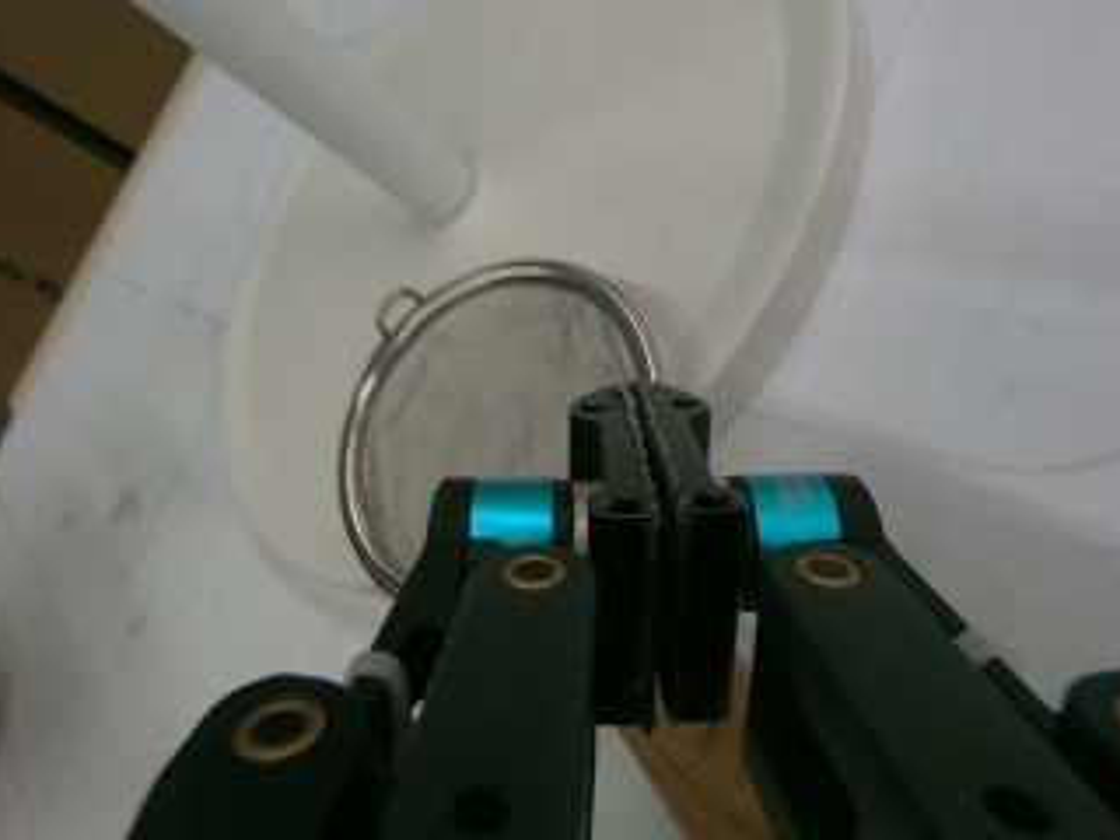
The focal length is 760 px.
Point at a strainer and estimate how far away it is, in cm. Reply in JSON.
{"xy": [523, 337], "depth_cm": 15.1}
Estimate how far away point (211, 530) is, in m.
0.243
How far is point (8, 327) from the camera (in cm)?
165.3
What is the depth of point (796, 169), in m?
0.137
